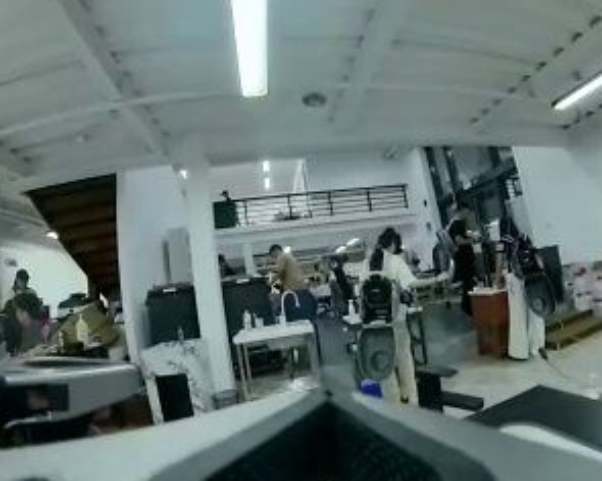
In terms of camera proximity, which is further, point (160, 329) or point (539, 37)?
point (160, 329)

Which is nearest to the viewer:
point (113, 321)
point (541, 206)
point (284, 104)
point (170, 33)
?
point (170, 33)

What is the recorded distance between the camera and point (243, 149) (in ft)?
10.252

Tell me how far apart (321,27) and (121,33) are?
135.5 centimetres

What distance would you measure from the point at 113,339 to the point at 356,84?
11.274 feet

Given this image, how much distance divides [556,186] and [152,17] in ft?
18.352

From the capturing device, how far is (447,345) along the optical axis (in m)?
3.088

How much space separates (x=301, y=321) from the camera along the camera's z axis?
9.824ft

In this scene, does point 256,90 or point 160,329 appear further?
point 160,329

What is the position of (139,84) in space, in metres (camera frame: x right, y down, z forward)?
(-1.325, -1.255, 2.241)

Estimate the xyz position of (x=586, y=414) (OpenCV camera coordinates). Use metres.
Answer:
(0.637, 0.401, 0.466)

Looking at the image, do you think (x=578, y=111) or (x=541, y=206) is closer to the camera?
(x=578, y=111)

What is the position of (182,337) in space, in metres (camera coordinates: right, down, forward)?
(-1.164, 0.936, 2.875)

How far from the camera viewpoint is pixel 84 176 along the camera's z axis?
2885 millimetres

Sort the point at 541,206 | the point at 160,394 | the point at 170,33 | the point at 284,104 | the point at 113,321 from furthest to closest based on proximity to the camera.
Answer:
the point at 541,206 → the point at 113,321 → the point at 284,104 → the point at 160,394 → the point at 170,33

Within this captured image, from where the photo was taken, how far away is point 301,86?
8.434 ft

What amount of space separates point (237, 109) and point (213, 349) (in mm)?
2303

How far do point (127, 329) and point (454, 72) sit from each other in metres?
4.054

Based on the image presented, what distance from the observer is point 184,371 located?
237.8cm

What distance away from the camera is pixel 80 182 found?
322.8 cm

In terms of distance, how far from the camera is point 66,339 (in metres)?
2.520

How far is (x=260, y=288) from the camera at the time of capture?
319.2 cm

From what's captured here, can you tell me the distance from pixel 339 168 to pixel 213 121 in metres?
2.663
